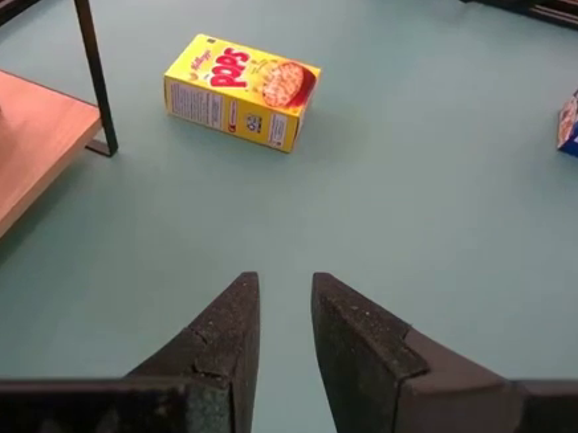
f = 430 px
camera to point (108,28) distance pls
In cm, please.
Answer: around 45cm
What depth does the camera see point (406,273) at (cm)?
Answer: around 33cm
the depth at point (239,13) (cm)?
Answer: around 50cm
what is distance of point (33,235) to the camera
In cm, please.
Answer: around 29cm
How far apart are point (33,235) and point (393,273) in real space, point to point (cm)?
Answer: around 26cm
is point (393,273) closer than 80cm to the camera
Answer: yes
